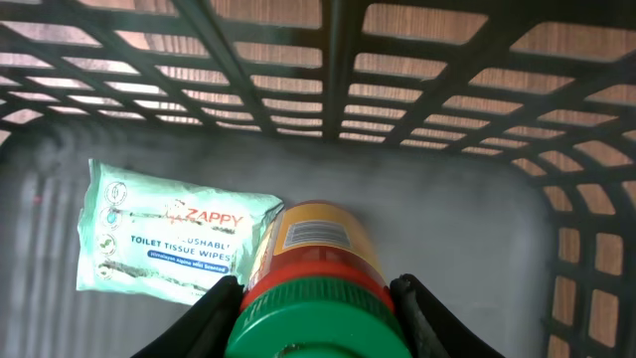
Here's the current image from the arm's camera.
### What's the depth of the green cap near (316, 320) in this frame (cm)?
Around 5.7 cm.

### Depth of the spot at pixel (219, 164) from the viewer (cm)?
It's roughly 20.9 cm from the lens.

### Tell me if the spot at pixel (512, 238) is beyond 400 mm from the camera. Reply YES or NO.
NO

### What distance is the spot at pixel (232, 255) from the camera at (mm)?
Looks like 183 mm.

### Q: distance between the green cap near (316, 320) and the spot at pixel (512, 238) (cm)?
About 18.7 cm.

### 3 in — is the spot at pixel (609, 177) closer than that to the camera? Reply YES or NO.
NO

